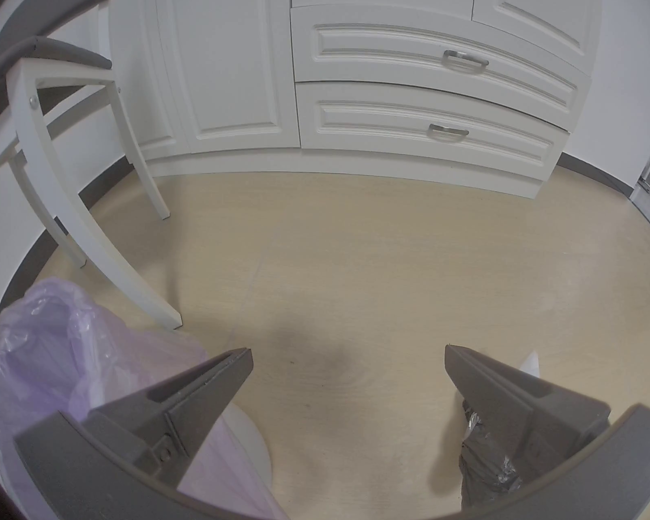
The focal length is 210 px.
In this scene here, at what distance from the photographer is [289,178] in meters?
0.610

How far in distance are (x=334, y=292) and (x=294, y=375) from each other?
14.4 centimetres

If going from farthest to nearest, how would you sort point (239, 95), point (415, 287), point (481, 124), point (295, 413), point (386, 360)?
point (239, 95) → point (481, 124) → point (415, 287) → point (386, 360) → point (295, 413)

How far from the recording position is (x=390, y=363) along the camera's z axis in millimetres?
268

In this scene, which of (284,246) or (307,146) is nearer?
(284,246)

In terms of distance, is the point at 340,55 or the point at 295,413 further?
the point at 340,55

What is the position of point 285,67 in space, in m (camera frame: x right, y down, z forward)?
(-0.107, -0.456, 0.386)

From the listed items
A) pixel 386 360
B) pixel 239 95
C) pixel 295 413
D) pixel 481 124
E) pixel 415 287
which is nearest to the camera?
pixel 295 413

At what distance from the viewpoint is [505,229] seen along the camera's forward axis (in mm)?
419

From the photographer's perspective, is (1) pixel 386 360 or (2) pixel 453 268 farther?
(2) pixel 453 268

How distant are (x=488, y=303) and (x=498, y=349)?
0.084 m

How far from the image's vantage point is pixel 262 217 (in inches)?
19.46

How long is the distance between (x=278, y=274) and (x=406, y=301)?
228 mm

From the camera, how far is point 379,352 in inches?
11.00

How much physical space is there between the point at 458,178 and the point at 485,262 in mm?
313

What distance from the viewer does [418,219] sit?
1.500 ft

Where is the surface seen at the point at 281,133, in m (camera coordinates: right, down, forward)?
(-0.129, -0.353, 0.529)

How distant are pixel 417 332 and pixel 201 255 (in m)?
0.443

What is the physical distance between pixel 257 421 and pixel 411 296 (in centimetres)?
29.4

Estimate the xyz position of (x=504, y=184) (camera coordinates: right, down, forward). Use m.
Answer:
(0.563, -0.232, 0.496)

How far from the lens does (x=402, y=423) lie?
0.215 m

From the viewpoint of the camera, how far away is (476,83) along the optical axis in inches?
12.30

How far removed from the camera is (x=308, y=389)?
0.256 m
